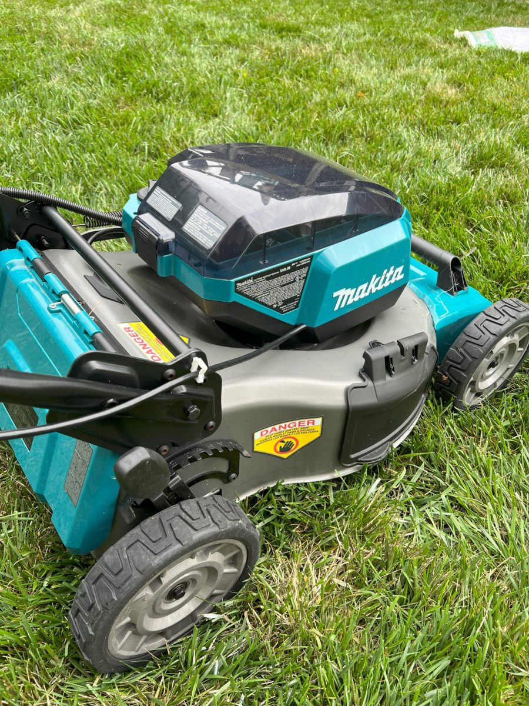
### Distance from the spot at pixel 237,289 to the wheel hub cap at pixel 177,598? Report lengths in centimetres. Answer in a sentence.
The distance from the wheel hub cap at pixel 177,598 to the spot at pixel 237,289 is 31.5 centimetres.

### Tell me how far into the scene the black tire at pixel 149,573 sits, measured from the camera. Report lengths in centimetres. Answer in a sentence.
The depth of the black tire at pixel 149,573 is 87.9 centimetres.

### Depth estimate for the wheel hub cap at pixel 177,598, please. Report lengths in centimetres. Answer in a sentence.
Measured from the camera, the wheel hub cap at pixel 177,598 is 96.4 centimetres away.

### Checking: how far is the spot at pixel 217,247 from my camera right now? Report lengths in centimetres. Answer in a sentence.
Seen from the camera, the spot at pixel 217,247 lies at a depth of 96.9 centimetres.

